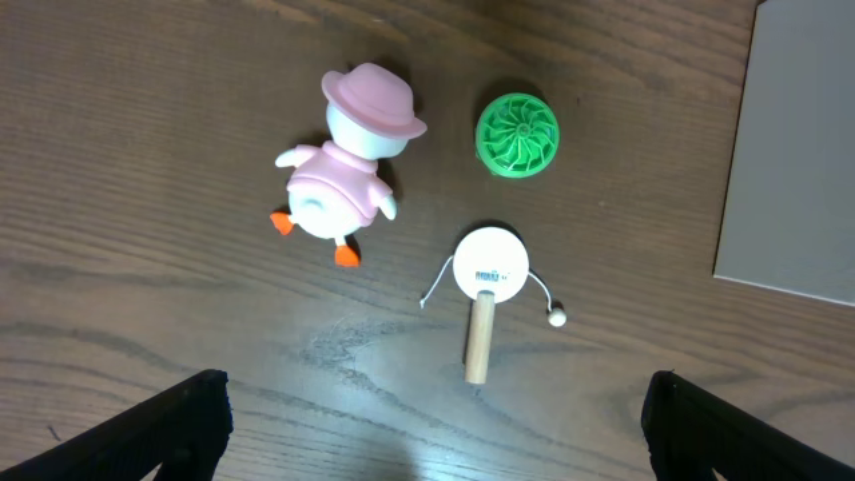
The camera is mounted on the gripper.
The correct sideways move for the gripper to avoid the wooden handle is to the left.
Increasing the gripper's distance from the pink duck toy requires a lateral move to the right.
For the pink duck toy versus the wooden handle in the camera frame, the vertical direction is up.
